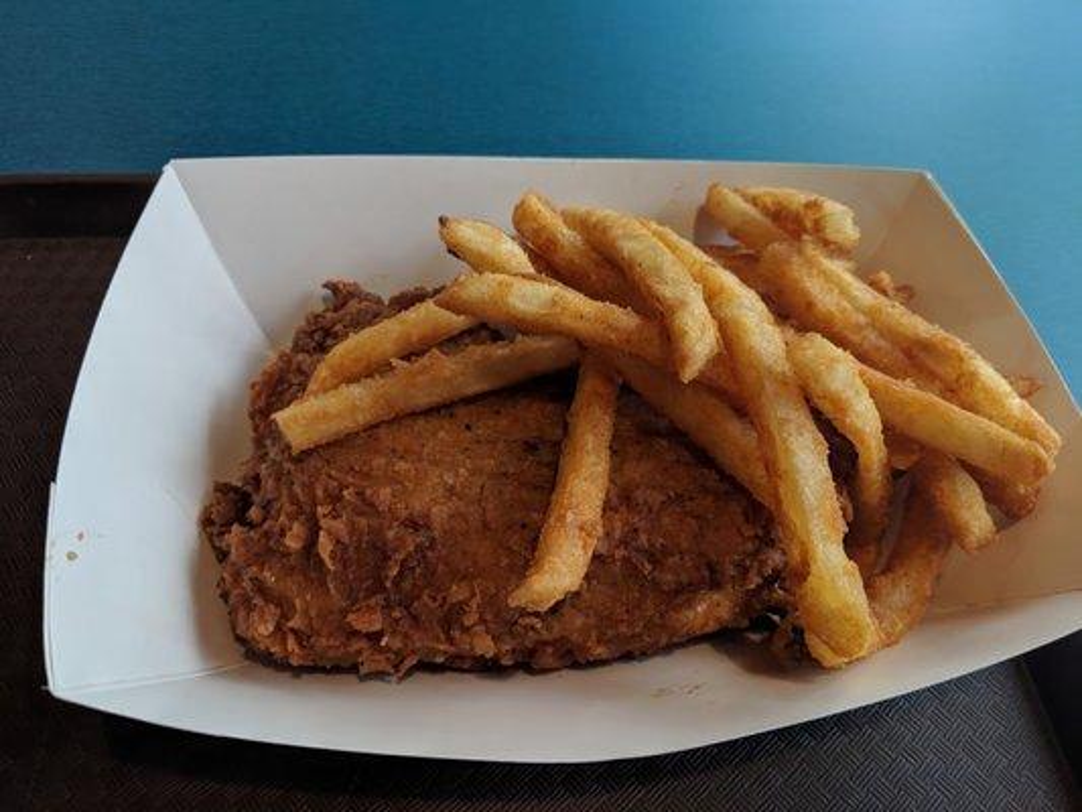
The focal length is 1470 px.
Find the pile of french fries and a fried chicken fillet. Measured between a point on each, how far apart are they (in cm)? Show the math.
Pile of french fries: pixel (719, 392), depth ≈ 28.0 cm
Fried chicken fillet: pixel (474, 530), depth ≈ 27.8 cm
Offset in the image plane ≈ 5.3 cm
Depth offset = 28.0 - 27.8 = 0.2 cm
Straight-line distance = √(offset in the image plane² + depth offset²) = √(5.3² + 0.2²) = 5.3 cm
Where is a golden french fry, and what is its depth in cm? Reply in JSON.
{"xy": [788, 463], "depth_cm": 25.9}
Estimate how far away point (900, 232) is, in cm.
34.3
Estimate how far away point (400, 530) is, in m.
0.277
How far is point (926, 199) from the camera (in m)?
0.339
